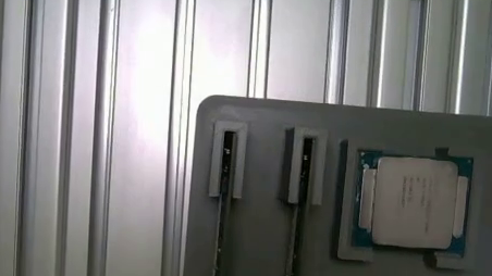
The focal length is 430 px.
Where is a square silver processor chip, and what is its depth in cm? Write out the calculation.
Location: (413, 215)
Opposite edges: (410, 246), (418, 158)
Size in the image = sqrt((418 - 410)**2 + (246 - 158)**2) = 88 px
Actual size ~ 4.2 cm
Distance from the camera = focal length * actual size / size in the image = 430 * 4.2 / 88 = 20.5 cm
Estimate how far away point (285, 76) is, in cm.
22.3
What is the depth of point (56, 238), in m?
0.232
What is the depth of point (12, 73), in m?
0.230
